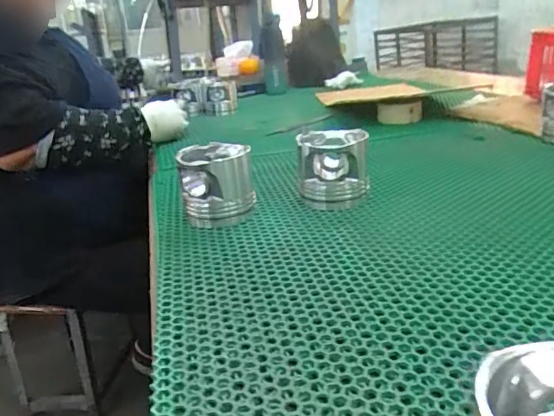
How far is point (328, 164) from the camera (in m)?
0.590
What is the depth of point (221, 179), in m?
0.565
